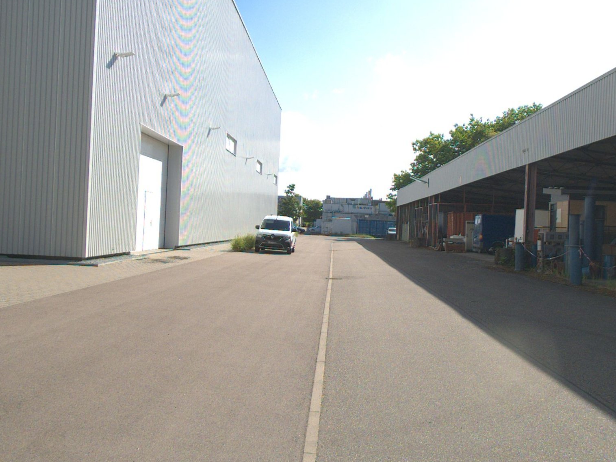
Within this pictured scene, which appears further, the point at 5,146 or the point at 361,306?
the point at 5,146

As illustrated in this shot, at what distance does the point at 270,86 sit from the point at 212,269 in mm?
47061

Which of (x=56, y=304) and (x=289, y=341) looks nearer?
(x=289, y=341)

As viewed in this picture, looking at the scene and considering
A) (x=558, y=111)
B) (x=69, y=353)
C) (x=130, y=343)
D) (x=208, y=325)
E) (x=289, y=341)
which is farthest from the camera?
(x=558, y=111)

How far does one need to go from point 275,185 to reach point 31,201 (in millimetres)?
58945

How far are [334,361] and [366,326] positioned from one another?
105 inches

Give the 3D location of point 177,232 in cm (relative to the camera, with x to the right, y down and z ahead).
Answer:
(-581, 8, 2949)

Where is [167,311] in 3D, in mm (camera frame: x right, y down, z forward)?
(-2226, 1217, 10487)

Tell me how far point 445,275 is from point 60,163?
11.9 m

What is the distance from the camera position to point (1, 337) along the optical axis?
7.73 metres

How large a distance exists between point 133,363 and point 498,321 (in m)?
6.34

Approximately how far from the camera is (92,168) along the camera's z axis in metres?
18.6

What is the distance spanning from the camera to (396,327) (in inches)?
395

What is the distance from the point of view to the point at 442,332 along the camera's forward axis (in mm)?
9551

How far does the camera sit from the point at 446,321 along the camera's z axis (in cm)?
1072

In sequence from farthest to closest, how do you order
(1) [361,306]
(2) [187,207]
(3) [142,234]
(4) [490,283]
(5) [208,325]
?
(2) [187,207] > (3) [142,234] > (4) [490,283] > (1) [361,306] > (5) [208,325]

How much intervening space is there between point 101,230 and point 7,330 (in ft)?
38.6

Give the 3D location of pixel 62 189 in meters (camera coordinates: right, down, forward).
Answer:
(-6.83, -1.11, 18.52)

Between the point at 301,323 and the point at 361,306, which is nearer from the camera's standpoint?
the point at 301,323

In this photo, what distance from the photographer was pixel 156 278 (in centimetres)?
1594

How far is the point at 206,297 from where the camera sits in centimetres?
1287

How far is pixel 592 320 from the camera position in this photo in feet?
35.9

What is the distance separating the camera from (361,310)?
12.2 m
